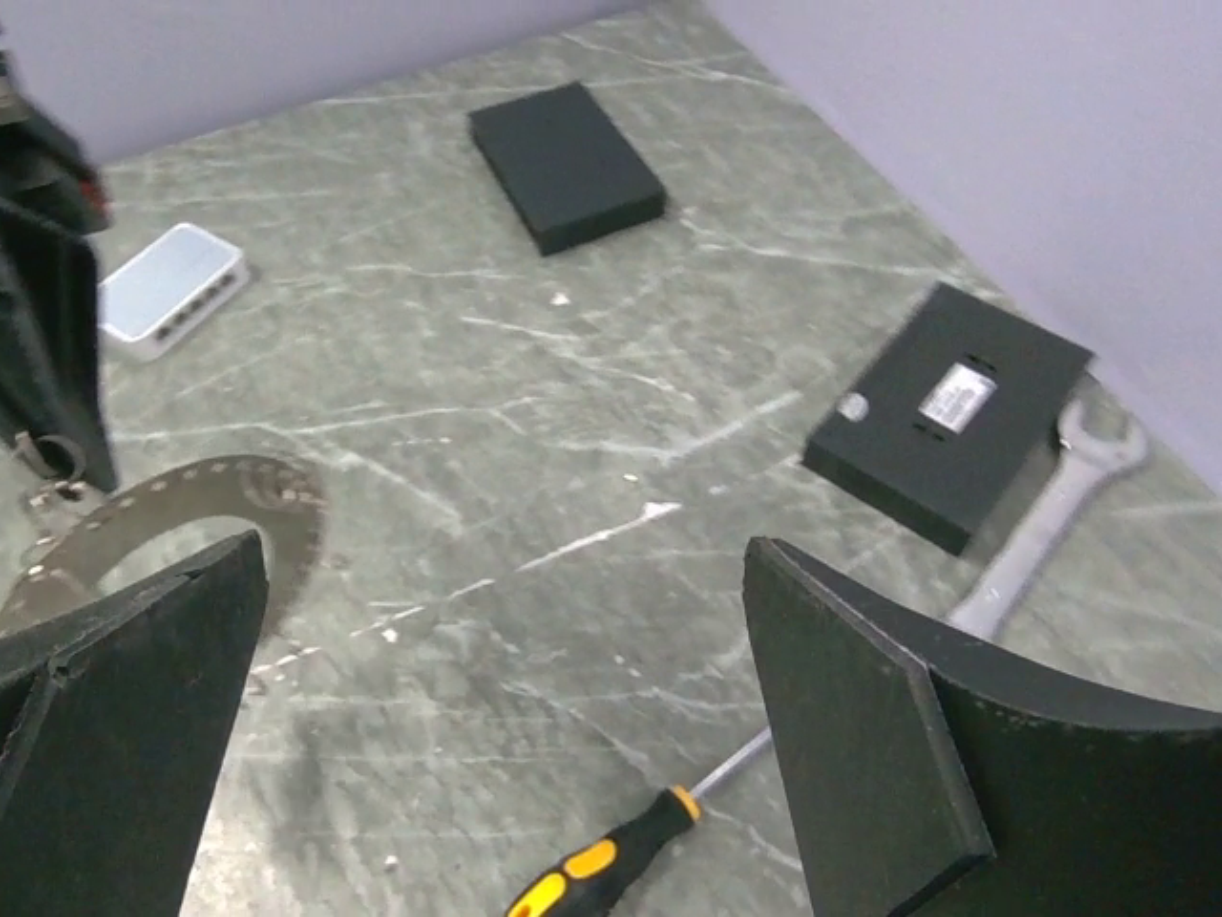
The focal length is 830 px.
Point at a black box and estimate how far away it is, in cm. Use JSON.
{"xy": [934, 444], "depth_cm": 45.8}
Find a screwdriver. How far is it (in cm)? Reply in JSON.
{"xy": [602, 864], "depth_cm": 35.1}
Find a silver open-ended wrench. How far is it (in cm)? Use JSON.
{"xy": [1096, 459], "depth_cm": 46.6}
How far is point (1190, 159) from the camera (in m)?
0.410
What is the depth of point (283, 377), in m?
0.555
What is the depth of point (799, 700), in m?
0.118
